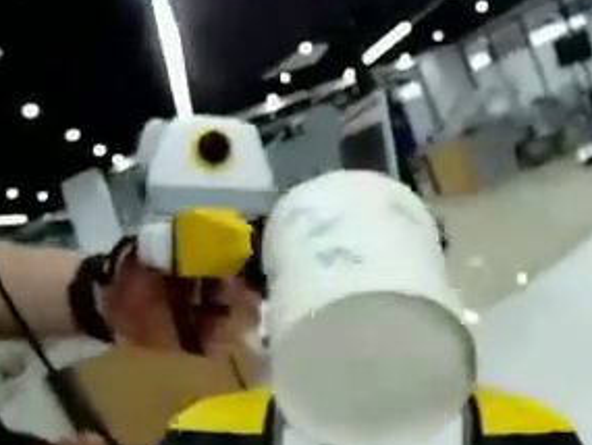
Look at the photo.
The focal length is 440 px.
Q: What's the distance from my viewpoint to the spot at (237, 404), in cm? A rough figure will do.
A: 10 cm
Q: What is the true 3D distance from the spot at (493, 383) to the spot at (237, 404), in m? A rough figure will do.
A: 0.49 m
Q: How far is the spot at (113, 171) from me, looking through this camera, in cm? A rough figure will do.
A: 617 cm
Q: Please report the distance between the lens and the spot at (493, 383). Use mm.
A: 485 mm
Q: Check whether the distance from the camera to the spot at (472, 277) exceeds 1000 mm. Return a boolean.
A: true
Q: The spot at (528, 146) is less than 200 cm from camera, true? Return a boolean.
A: false
